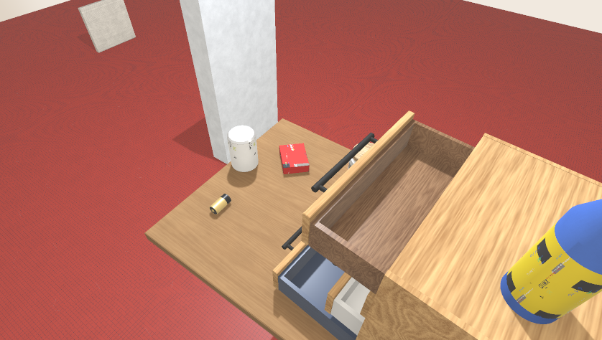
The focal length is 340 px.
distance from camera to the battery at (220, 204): 823 mm
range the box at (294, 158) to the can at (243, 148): 149 mm
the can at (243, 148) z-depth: 862 mm
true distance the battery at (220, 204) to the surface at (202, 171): 1453 mm
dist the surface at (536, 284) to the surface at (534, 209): 167 mm
